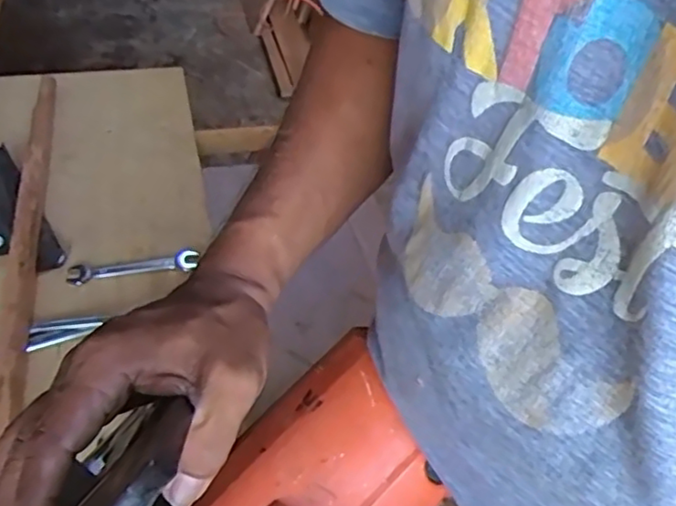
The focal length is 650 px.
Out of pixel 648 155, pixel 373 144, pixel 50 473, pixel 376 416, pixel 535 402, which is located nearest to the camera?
pixel 648 155

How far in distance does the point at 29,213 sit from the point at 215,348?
0.505m

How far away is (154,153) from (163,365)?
622 mm

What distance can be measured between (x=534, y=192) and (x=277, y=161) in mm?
172

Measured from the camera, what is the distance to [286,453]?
1.010ft

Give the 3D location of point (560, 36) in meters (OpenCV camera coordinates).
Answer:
(0.061, -0.059, 0.188)

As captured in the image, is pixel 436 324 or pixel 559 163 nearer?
pixel 559 163

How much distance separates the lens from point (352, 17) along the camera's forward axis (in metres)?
0.358

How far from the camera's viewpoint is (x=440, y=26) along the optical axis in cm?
22.4

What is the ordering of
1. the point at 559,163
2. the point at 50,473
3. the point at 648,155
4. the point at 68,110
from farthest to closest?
the point at 68,110, the point at 50,473, the point at 559,163, the point at 648,155

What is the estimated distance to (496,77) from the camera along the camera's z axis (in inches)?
8.38

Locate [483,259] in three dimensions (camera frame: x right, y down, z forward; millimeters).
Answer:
(49, 3, 226)

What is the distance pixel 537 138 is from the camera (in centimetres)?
20.2

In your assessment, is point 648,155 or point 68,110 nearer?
point 648,155

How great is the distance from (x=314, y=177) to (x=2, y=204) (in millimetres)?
482

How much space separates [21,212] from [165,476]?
58.5 centimetres

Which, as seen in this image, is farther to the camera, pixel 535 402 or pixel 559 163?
pixel 535 402

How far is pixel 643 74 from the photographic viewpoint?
17.4 centimetres

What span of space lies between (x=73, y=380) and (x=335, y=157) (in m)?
0.174

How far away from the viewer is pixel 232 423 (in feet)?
0.880

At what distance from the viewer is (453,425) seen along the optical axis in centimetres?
25.2

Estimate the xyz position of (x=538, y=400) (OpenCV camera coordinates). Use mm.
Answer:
(67, 50, 220)

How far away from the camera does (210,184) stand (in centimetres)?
79.3
